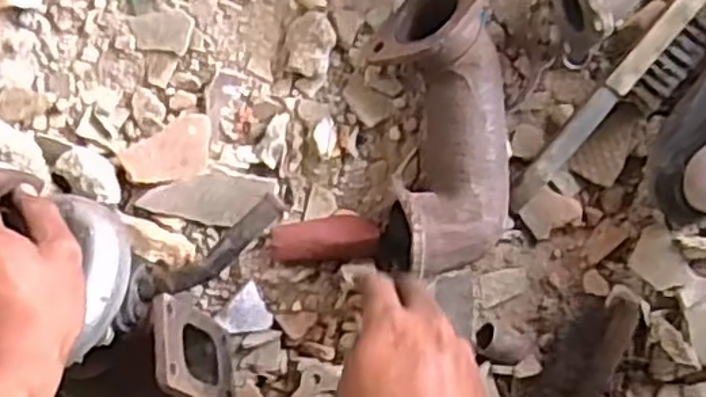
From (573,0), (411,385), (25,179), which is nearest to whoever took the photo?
(411,385)

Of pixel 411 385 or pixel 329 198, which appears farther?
pixel 329 198

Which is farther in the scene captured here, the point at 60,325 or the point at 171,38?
the point at 171,38

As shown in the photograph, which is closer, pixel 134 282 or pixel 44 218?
pixel 44 218

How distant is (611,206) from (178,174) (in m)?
0.35

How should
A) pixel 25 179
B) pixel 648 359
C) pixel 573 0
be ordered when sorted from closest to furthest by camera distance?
pixel 25 179 < pixel 573 0 < pixel 648 359

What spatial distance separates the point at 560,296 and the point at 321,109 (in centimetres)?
25.4

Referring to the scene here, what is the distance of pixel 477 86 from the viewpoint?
605 millimetres

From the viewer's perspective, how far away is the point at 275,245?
644mm

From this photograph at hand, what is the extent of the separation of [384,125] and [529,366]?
230 millimetres

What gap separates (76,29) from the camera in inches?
25.46

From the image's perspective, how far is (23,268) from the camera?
44.5 centimetres

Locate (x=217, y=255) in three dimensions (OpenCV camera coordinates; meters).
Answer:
(-0.088, 0.037, 0.533)

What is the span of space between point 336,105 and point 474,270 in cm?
17.7

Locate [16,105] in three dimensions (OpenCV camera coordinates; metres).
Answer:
(-0.253, -0.071, 0.630)

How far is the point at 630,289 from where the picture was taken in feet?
2.21

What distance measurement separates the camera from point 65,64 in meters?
0.65

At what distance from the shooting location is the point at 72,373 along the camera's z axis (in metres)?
0.54

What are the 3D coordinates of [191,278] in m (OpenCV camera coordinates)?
(-0.105, 0.052, 0.537)

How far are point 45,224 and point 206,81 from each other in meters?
0.21

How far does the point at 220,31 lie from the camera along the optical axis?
64.8 cm

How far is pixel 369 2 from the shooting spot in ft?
2.15

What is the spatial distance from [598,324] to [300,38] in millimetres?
333
